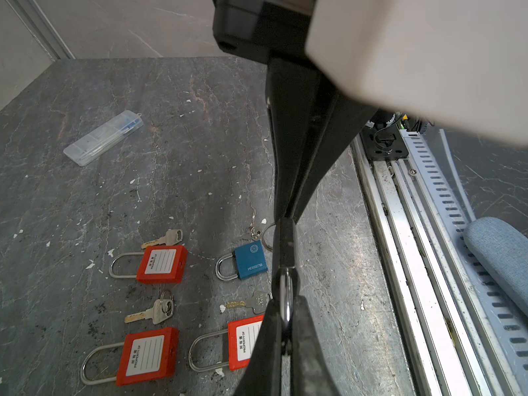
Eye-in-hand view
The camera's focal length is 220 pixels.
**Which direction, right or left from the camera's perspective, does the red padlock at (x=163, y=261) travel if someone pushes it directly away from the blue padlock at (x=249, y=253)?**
left

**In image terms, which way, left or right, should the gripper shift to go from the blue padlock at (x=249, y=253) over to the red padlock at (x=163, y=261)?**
left

